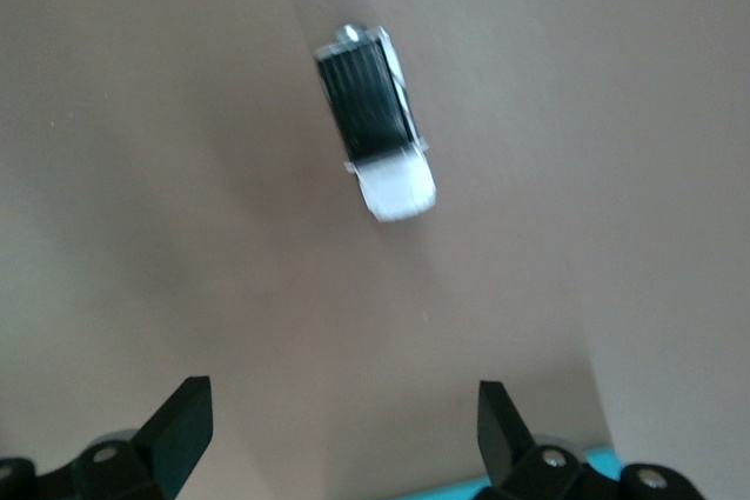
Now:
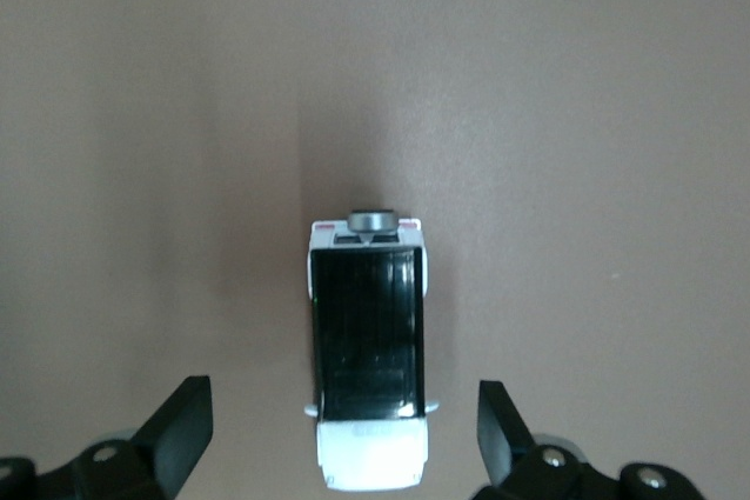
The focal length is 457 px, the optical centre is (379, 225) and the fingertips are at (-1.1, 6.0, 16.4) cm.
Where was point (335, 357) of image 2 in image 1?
[349, 121]
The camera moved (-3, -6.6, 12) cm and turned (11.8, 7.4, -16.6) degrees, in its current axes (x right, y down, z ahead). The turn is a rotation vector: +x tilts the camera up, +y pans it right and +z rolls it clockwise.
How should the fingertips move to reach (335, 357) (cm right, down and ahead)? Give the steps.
In image 1: (349, 121)
Lens distortion: small
Without the rotation = (349, 121) rotated by (-11.8, -7.4, 16.6) degrees = (308, 202)
Disparity in y = 202 - 357 = -155 px
Pixels from centre = 202 - 225 = -23 px
Depth = (focal length × move down - pixels from centre × move ahead) / disparity = (457 × (-6.6) - (-23) × 12) / (-155) = (-3016.2 - (-276)) / (-155) = -2740.2 / (-155) = 17.7 cm
Right of the camera = (x - centre x) × depth / focal length = (335 - 379) × 17.7 / 457 = -1.7 cm
Down from the camera = (y - centre y) × depth / focal length = (357 - 225) × 17.7 / 457 = 5.1 cm
From the fingertips = (right, down, depth) - fingertips = (-1.7, 5.1, 17.7) - (-1.1, 6.0, 16.4) = (-0.6, -0.9, 1.3) cm
Would the fingertips close on that exact spot? maybe
